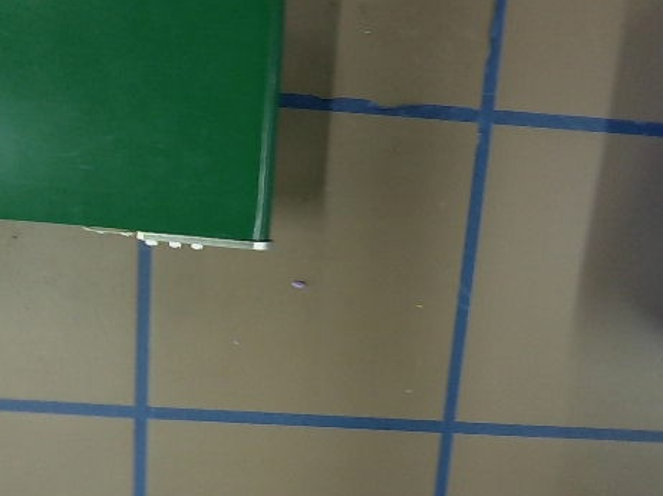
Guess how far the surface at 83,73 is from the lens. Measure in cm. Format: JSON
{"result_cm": 38.9}

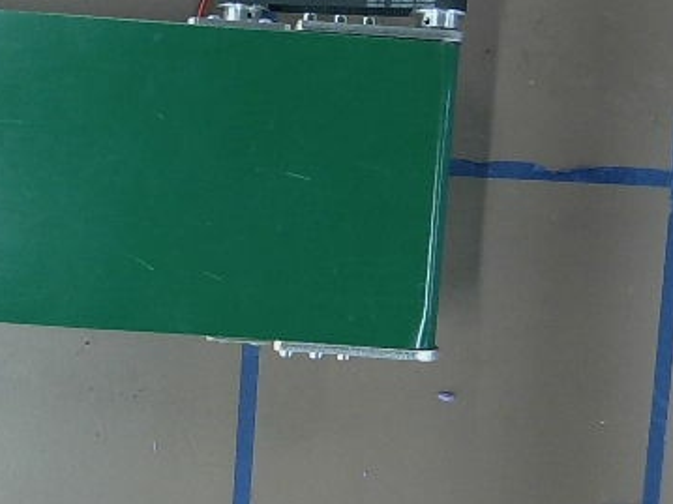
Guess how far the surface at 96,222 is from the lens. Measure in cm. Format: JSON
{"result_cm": 40.7}

